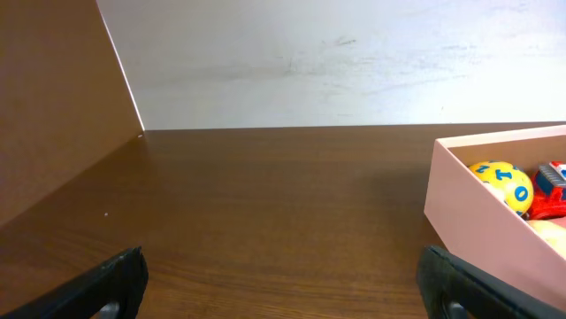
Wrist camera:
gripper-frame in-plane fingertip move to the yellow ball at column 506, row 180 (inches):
8.5 to the right, then 2.6 down
